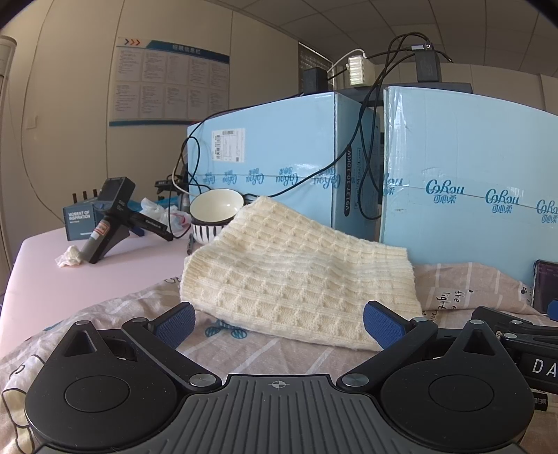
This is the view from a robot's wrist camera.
- nearer to lens (the surface at 351,81 / the surface at 261,18): surface at 351,81
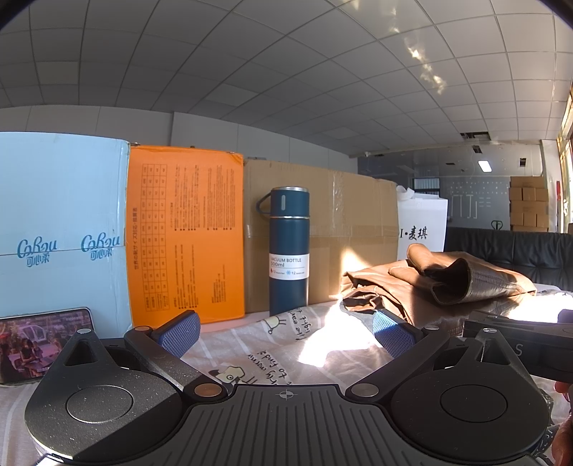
- nearer to lens (the surface at 513,196 / the surface at 358,55): surface at 358,55
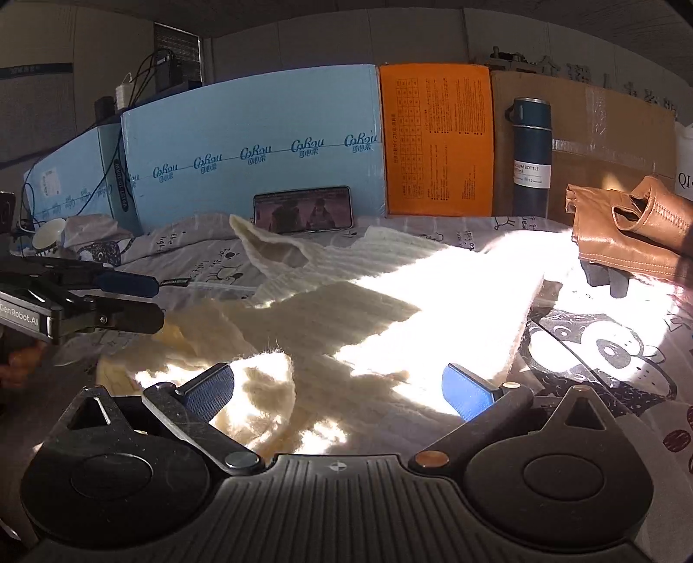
- nearer to lens (the surface at 378,125 / the surface at 469,548): surface at 469,548
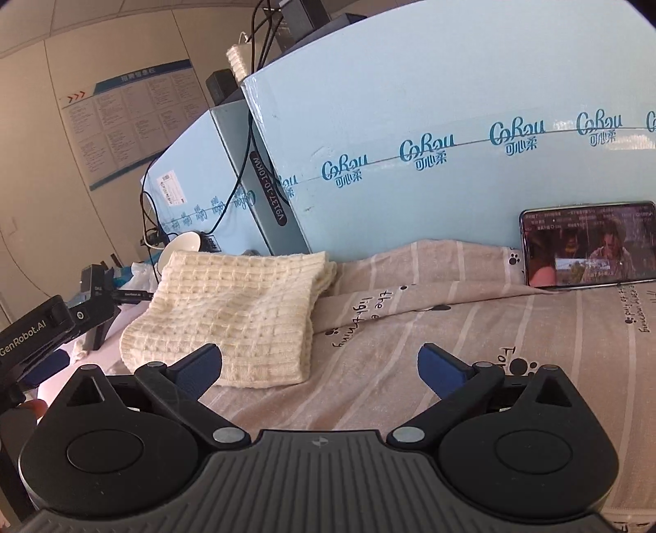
- nearer to lens (the surface at 568,339 / the surface at 158,296): surface at 568,339
